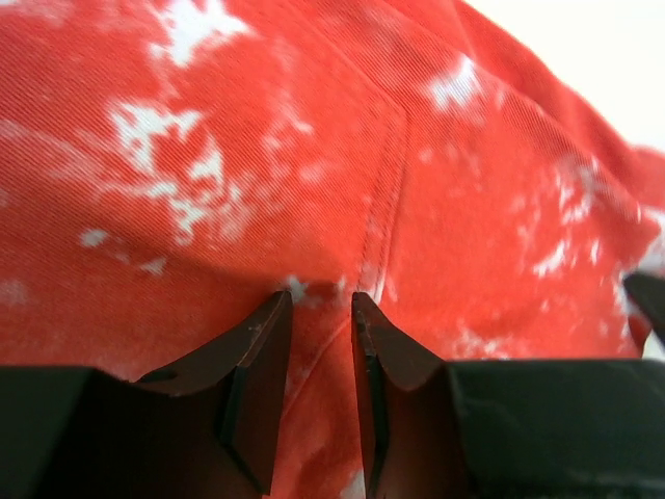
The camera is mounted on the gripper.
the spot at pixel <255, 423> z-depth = 8.7 centimeters
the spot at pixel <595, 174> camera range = 21.3 centimeters
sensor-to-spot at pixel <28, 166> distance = 10.6 centimeters
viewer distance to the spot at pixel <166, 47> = 11.8 centimeters
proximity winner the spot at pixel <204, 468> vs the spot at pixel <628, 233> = the spot at pixel <204, 468>
